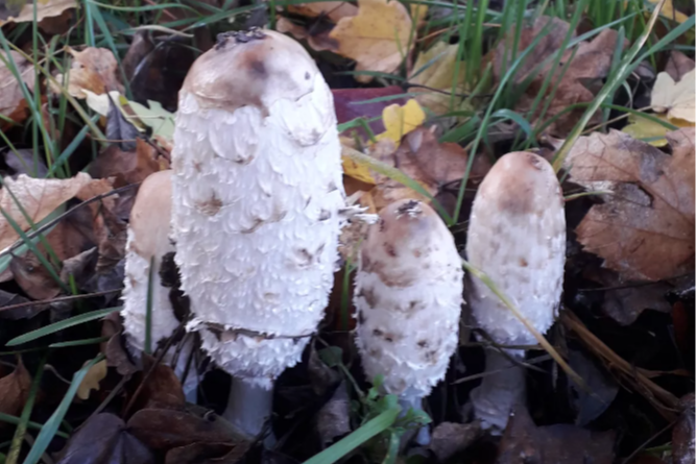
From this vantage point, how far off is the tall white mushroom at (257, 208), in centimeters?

The camera is 34.7 centimeters from the tall white mushroom at (257, 208).

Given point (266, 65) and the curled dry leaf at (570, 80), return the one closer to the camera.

Point (266, 65) is closer to the camera.

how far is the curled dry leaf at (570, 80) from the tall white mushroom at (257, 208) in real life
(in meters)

I get 0.261 meters.

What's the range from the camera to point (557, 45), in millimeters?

560 millimeters.

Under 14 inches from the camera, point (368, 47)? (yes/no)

No

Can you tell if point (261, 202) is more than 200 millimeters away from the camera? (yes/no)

Yes

